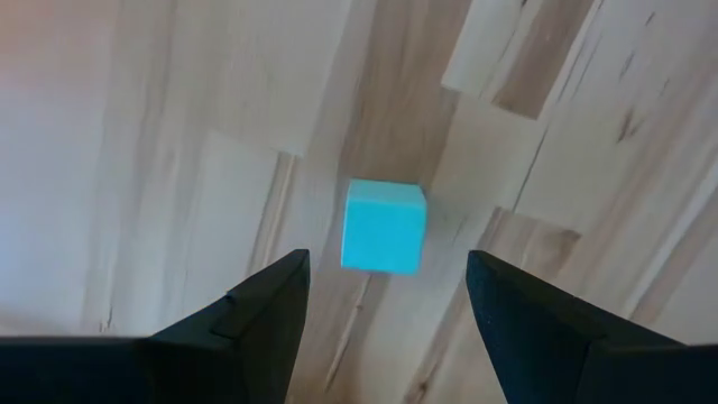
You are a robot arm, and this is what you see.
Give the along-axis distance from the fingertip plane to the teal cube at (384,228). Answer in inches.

About 1 in along the axis.

